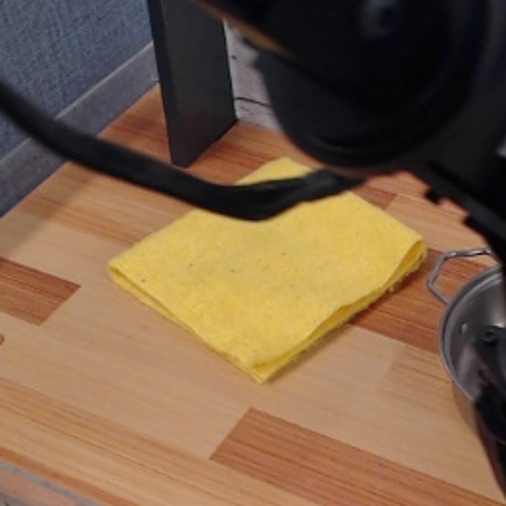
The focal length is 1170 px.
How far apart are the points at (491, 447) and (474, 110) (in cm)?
21.6
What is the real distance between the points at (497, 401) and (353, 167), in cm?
19.4
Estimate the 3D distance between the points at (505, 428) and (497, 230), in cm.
15.9
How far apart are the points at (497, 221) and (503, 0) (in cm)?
4.9
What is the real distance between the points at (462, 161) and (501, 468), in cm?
19.6
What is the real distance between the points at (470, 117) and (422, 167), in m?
0.012
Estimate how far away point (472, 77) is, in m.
0.186
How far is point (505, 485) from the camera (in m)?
0.408
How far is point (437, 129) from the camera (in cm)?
18.7
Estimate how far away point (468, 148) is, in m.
0.214
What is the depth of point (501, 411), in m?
0.377
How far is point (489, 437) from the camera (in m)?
0.385
